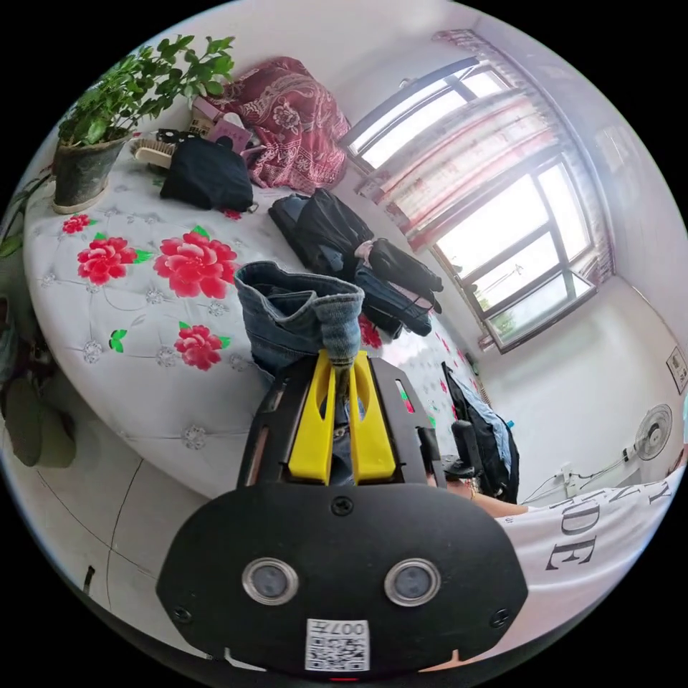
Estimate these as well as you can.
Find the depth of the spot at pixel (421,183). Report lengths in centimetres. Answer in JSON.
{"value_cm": 107.7}
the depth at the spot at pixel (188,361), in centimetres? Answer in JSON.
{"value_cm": 21.1}
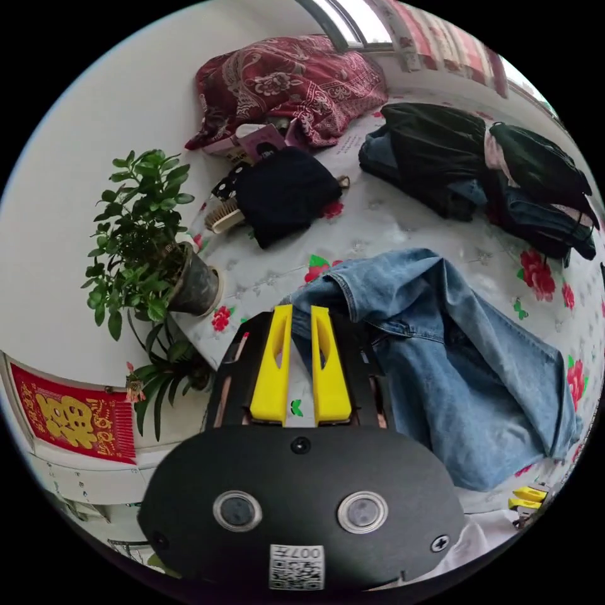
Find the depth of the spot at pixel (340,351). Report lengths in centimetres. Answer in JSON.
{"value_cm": 8.7}
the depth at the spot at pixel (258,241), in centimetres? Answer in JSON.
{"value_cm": 42.3}
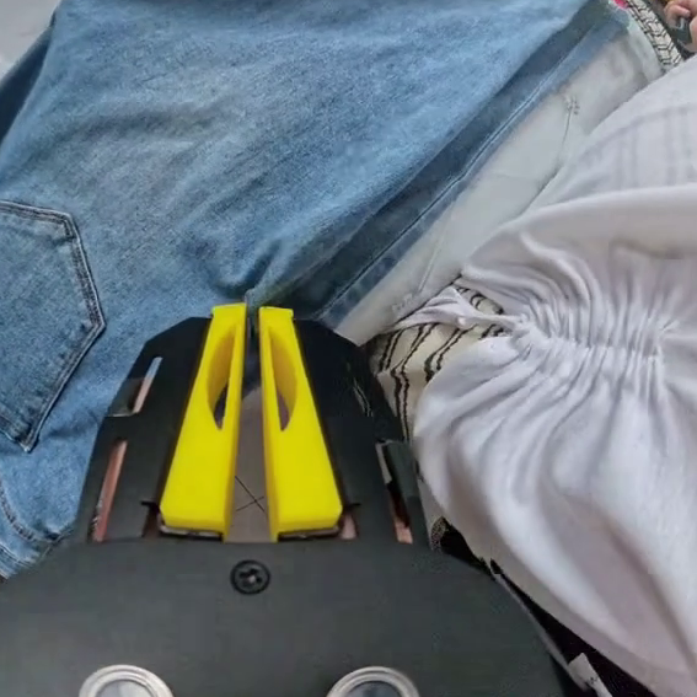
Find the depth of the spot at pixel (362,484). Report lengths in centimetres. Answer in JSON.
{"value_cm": 7.3}
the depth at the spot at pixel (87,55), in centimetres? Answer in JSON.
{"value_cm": 11.0}
